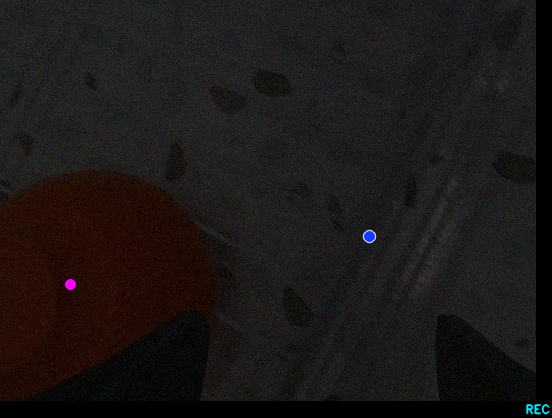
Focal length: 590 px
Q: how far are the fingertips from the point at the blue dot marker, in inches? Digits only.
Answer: 4.6
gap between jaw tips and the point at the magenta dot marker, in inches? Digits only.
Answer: 4.1
